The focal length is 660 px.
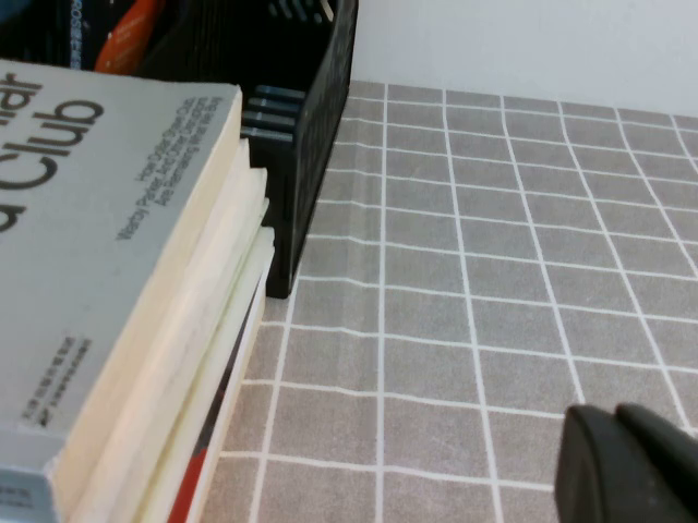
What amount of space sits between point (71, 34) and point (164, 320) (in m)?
0.241

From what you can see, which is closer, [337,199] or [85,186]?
[85,186]

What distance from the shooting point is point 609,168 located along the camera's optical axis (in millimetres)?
497

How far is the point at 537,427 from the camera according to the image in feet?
1.015

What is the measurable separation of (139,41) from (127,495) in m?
0.292

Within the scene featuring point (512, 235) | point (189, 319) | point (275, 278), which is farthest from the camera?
point (512, 235)

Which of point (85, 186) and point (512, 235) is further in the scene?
point (512, 235)

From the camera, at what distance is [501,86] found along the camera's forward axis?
56.2cm

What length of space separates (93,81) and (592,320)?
0.910 feet

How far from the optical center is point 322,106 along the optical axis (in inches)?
14.91

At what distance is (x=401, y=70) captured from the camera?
0.556 m

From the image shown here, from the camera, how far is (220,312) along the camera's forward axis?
9.67 inches

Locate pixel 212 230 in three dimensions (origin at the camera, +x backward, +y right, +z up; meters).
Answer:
(-0.236, -0.048, 0.016)

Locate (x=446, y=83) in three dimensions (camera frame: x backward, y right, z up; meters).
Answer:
(-0.563, 0.084, 0.163)

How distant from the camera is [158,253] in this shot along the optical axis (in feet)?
0.617

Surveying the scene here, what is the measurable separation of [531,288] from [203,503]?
22.1cm

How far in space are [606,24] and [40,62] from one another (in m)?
0.414

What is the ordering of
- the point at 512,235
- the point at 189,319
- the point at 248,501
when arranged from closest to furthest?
the point at 189,319 → the point at 248,501 → the point at 512,235

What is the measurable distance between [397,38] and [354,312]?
28.5 centimetres

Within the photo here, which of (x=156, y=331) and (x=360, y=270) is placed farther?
(x=360, y=270)

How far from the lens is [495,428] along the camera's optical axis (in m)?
0.306

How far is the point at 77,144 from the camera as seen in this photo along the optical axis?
0.737 ft

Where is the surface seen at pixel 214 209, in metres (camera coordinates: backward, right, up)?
(-0.240, -0.048, 0.024)
